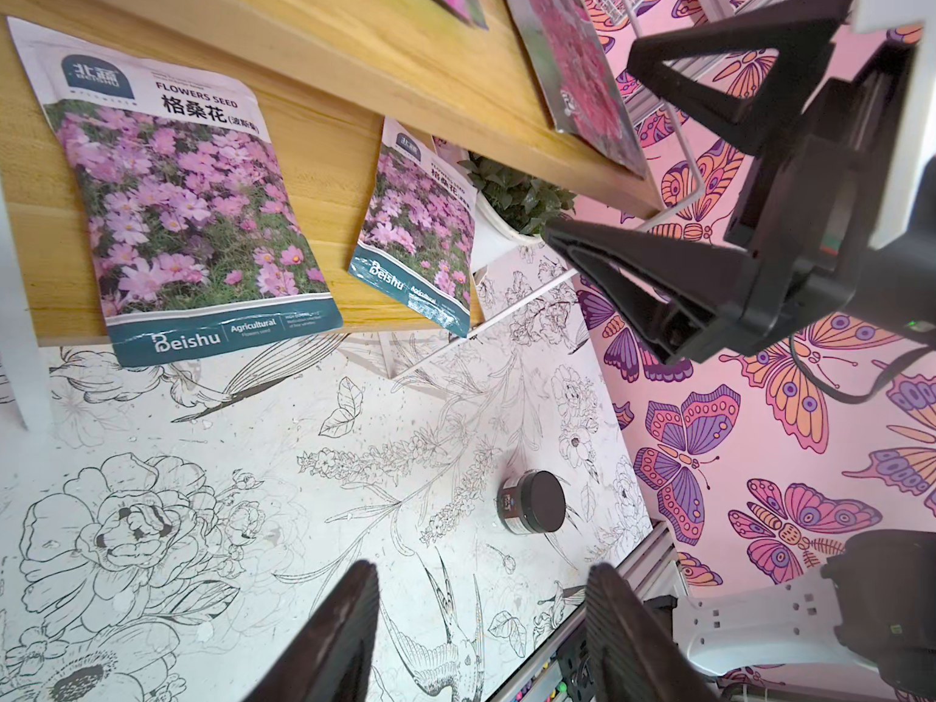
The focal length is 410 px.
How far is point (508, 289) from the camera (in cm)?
68.7
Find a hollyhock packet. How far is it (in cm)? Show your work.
Position in the image: (211, 282)
Endpoints: (83, 202), (269, 141)
Size in pixels = √((269 - 83)² + (202 - 141)²) = 196 px
Physical size ≈ 10.9 cm
Depth = focal length × physical size / size in pixels = 410 × 10.9 / 196 = 22.8 cm
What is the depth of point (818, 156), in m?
0.136
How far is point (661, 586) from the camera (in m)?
0.707
